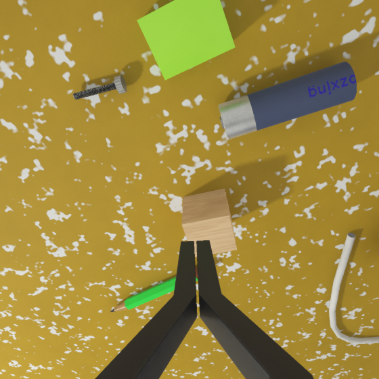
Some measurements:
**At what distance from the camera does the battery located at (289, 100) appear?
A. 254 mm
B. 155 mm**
B

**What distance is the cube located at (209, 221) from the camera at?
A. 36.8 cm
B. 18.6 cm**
B

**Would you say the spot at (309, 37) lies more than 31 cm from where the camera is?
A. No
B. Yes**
A

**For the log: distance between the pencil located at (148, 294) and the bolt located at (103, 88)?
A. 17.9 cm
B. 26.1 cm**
A

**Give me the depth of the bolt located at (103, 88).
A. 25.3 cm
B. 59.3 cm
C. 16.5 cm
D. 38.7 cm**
C

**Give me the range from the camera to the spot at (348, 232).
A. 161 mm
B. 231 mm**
B

